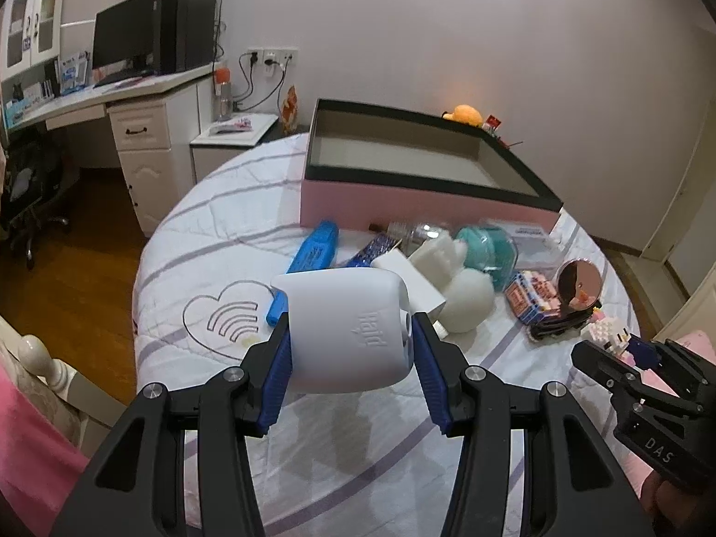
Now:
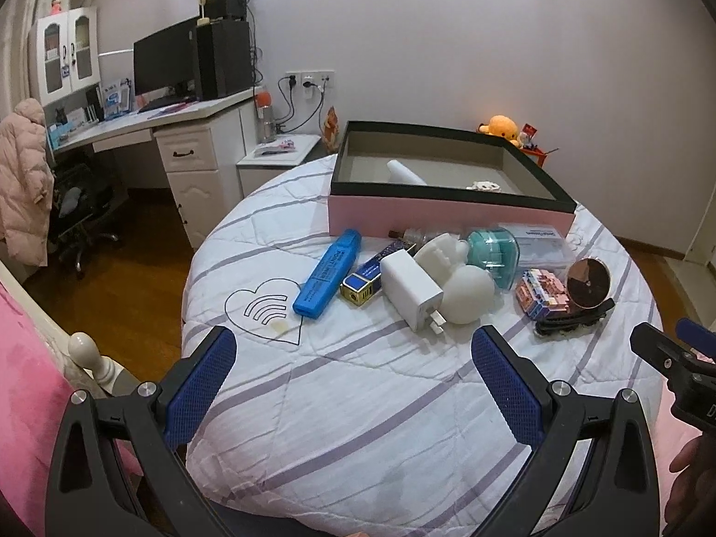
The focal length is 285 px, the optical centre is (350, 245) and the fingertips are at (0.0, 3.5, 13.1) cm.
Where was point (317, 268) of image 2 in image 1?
[291, 268]
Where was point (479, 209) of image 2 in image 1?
[467, 203]
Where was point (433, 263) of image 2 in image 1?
[433, 267]
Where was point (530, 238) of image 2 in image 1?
[520, 237]
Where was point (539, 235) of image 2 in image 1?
[528, 234]
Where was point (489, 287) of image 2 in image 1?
[489, 293]
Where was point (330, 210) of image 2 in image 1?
[303, 198]
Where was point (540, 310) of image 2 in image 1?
[534, 316]
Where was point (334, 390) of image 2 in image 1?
[328, 421]
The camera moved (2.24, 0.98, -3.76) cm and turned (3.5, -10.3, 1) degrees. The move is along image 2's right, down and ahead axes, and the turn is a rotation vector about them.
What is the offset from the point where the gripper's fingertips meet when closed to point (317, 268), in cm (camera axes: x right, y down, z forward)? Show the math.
In image 1: (291, 268)
Lens distortion: small
Corrected for the turn = (291, 268) rotated by (-3.5, 10.3, -1) degrees = (343, 286)
Disparity in x = 343 - 317 = 26 px
Pixels from centre = 343 - 350 = -7 px
Depth = (focal length * move right - pixels from centre * move ahead) / disparity = (285 * 2.24 - (-7) * (-3.76)) / 26 = (638.4 - 26.32) / 26 = 612.08 / 26 = 23.5 cm
Right of the camera = (x - centre x) * depth / focal length = (317 - 350) * 23.5 / 285 = -2.7 cm
Down from the camera = (y - centre y) * depth / focal length = (268 - 245) * 23.5 / 285 = 1.9 cm
From the fingertips = (right, down, depth) - fingertips = (-2.7, 1.9, 23.5) - (0.0, 3.5, 13.1) = (-2.7, -1.6, 10.4) cm
Between the fingers? no
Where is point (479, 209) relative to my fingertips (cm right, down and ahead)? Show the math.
In image 1: (467, 203)
Lens distortion: small
Corrected for the turn = (467, 203) rotated by (-3.5, 10.3, -1) degrees = (530, 215)
Disparity in x = 530 - 479 = 51 px
Pixels from centre = 530 - 350 = 180 px
Depth = (focal length * move right - pixels from centre * move ahead) / disparity = (285 * 2.24 - 180 * (-3.76)) / 51 = (638.4 - (-676.8)) / 51 = 1315.2 / 51 = 25.8 cm
Right of the camera ≈ 12.7 cm
Down from the camera ≈ -3.6 cm
From the fingertips = (right, down, depth) - fingertips = (12.7, -3.6, 25.8) - (0.0, 3.5, 13.1) = (12.7, -7.1, 12.7) cm
Between the fingers? no
